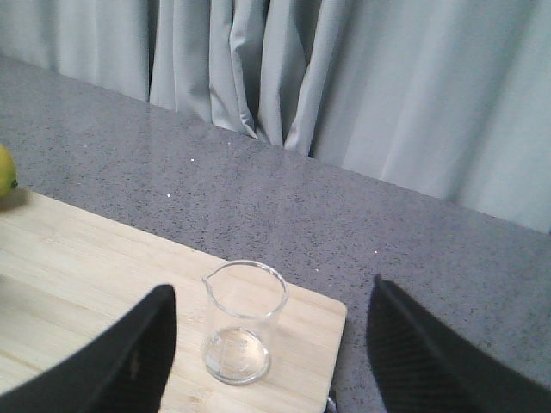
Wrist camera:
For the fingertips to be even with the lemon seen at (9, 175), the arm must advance 0.239 metres.
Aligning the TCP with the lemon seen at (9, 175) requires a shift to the left.
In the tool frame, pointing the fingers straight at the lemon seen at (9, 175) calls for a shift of 0.219 metres left and 0.036 metres down.
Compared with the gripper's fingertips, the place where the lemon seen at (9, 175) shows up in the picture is higher.
